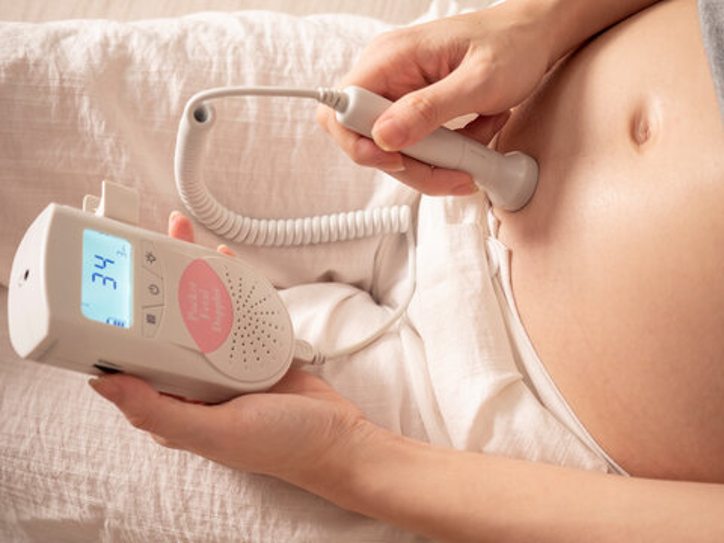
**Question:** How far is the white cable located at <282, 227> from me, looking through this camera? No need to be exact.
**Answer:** Approximately 507 millimeters

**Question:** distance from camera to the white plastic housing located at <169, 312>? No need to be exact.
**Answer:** Approximately 400 millimeters

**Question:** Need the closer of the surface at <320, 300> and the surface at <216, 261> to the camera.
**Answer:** The surface at <216, 261>

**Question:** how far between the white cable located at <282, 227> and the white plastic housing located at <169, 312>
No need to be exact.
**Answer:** Approximately 122 millimeters

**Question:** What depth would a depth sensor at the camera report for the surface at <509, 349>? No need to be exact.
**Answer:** Approximately 468 millimeters

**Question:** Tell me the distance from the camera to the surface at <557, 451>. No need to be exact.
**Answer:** Approximately 450 millimeters

